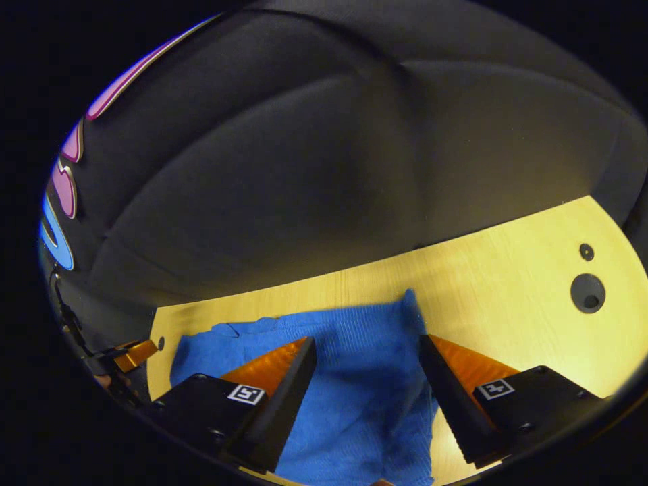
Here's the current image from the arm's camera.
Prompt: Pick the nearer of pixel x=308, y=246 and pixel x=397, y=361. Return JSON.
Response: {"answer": "pixel x=397, y=361"}

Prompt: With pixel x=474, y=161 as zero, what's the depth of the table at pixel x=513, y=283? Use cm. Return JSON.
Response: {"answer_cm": 4.3}

